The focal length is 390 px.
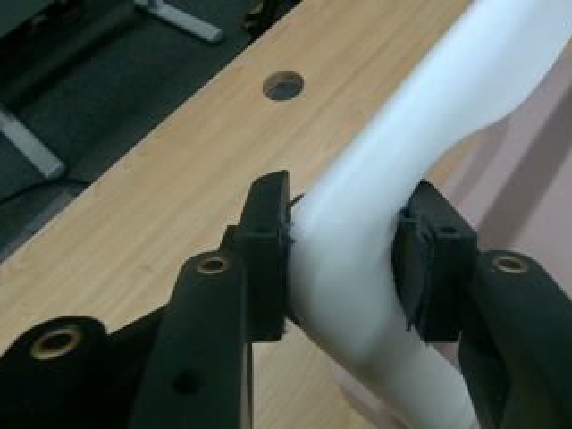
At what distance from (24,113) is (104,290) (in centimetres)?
150.7

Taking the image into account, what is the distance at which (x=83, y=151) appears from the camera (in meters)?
1.396

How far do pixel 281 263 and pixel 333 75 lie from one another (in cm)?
41.1

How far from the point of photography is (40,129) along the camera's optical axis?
148.3 cm

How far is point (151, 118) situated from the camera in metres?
1.414

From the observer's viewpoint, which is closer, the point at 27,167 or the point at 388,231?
the point at 388,231

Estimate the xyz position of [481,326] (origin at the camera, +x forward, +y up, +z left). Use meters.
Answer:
(0.071, -0.021, -0.037)

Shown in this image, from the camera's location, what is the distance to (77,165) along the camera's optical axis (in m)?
1.367

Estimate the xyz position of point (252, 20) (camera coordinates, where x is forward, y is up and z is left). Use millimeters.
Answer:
(1587, 790, 132)

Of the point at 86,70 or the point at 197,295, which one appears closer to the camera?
the point at 197,295

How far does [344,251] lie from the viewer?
0.090 metres

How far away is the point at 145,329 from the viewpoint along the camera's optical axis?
0.072m

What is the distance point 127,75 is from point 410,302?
1.687 m

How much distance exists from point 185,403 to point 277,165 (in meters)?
0.361

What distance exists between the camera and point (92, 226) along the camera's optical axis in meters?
0.404

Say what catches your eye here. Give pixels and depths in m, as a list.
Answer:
- handle (435, 117): 0.093 m

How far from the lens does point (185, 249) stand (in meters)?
0.372
